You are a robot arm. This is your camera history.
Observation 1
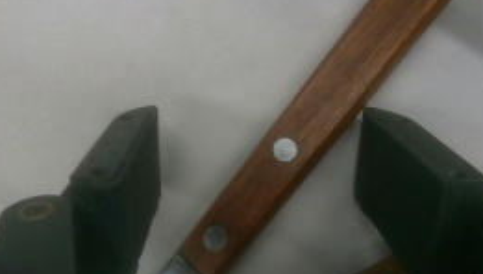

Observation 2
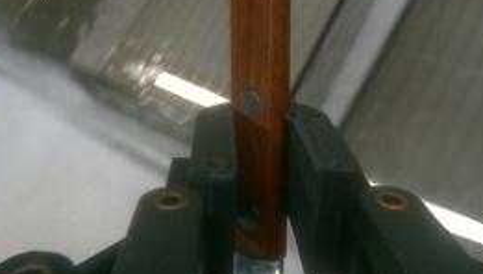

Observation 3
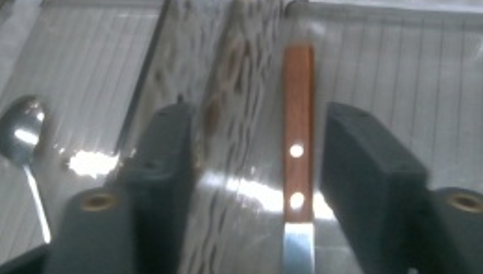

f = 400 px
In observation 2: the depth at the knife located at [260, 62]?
approximately 0.088 metres
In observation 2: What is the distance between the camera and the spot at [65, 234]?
approximately 0.243 metres
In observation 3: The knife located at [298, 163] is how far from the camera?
approximately 0.207 metres
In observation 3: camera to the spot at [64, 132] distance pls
approximately 0.247 metres
